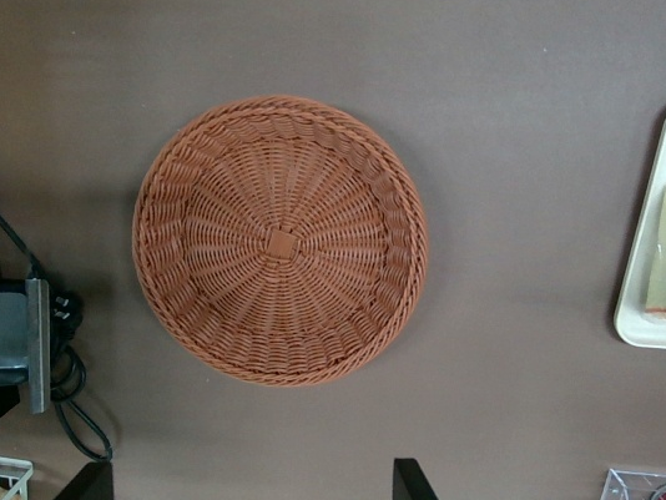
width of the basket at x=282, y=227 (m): 0.288
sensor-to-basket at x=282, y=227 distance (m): 0.507
